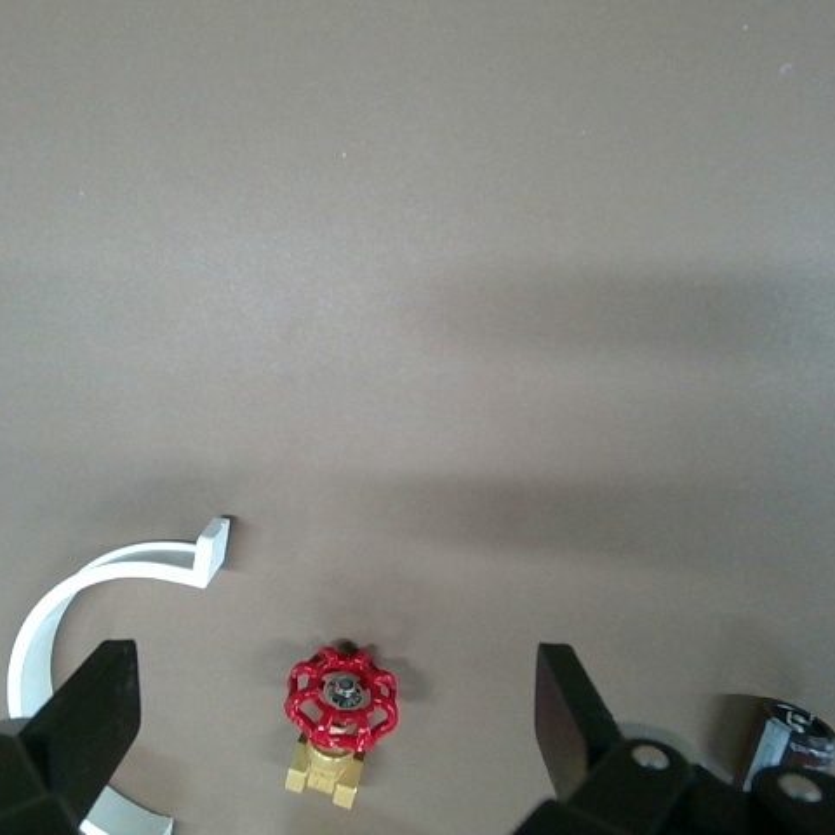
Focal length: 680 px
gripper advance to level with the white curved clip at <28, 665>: 167 millimeters
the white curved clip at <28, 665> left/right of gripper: Left
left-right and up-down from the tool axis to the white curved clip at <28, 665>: Left by 167 millimeters; down by 74 millimeters
